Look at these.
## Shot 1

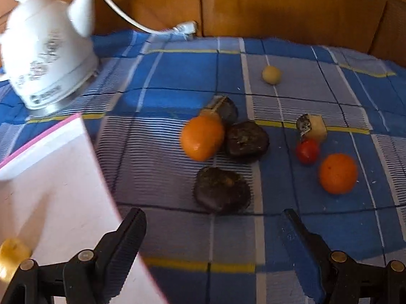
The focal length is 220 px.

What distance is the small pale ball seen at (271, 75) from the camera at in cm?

27.9 centimetres

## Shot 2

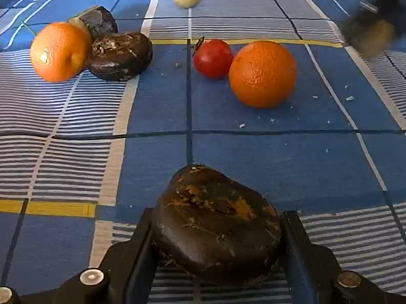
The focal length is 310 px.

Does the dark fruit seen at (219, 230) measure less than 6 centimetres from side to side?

yes

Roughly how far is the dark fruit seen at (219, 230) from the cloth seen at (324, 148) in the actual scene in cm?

9.0 centimetres

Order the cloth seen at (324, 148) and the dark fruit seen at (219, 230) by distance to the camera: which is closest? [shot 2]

the dark fruit

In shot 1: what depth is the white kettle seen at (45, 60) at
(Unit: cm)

20.8 centimetres

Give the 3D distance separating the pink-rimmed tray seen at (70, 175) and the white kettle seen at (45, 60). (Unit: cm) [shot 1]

16.0 centimetres

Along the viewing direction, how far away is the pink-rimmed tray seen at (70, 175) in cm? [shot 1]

19.9 centimetres

